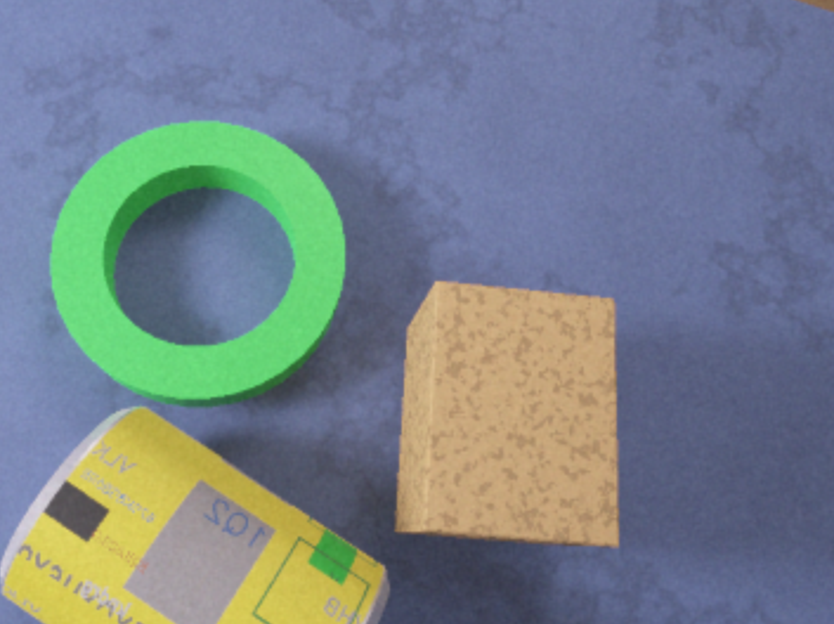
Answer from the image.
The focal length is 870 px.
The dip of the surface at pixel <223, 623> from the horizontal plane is 5 degrees.
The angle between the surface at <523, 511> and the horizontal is 0 degrees.
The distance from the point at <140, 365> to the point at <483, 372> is 131mm.
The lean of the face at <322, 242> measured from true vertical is 90 degrees.
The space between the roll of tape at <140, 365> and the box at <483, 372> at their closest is 31mm.
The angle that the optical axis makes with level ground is 73 degrees.
